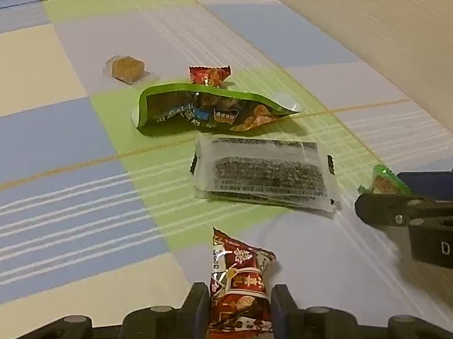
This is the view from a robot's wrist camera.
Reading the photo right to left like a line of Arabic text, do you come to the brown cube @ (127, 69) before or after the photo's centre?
After
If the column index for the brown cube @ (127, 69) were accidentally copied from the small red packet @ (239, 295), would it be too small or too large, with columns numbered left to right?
Too large
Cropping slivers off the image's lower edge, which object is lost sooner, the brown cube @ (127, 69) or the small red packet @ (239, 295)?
The small red packet
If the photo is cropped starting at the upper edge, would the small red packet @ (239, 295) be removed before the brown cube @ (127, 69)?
No
